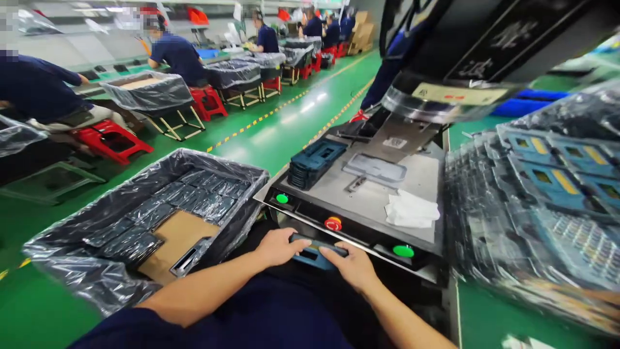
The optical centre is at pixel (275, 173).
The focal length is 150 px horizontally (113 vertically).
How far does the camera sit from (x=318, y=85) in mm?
2970

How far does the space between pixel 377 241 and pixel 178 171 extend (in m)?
0.917

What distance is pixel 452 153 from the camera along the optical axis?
0.508 metres

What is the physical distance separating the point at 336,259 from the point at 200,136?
217.5 centimetres

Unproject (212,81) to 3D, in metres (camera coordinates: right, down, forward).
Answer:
(-0.777, -1.497, 1.873)

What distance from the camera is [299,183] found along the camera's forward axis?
1.285 feet

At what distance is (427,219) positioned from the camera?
349 millimetres

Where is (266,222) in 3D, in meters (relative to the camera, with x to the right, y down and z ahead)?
(-0.037, 0.258, 0.610)

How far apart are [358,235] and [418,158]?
0.401m

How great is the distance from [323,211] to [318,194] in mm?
61

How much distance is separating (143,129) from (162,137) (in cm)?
37.3

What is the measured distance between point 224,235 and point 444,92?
624mm

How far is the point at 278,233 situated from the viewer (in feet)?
1.076

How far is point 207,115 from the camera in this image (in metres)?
2.142

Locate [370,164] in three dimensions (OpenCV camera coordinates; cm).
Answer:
(28.0, -3.5, 44.8)

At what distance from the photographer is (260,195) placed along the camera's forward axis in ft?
1.623

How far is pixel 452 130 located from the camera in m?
0.674

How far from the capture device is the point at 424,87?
199 mm
